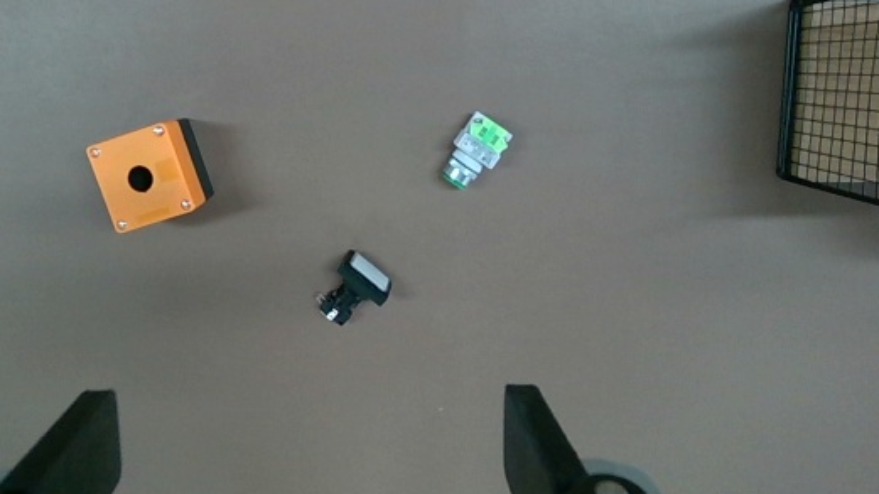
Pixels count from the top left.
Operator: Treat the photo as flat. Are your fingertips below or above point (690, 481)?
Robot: above
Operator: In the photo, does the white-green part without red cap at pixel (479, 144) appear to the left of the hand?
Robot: no
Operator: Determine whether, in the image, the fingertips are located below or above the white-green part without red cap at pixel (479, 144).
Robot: below
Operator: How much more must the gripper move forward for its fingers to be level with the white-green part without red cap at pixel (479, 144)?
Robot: 16 inches
